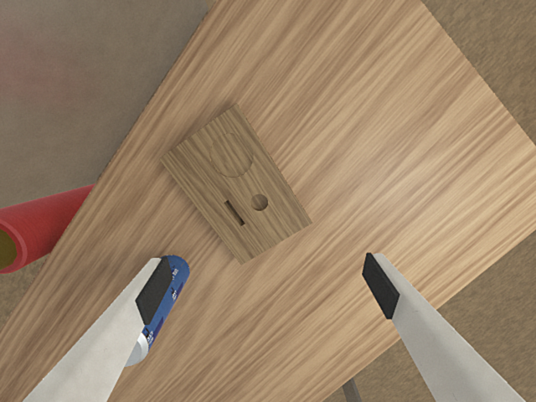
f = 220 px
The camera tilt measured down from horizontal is 74 deg.
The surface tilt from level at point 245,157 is 0 deg.
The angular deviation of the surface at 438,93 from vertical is 90 deg.
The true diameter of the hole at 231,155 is 5 cm.
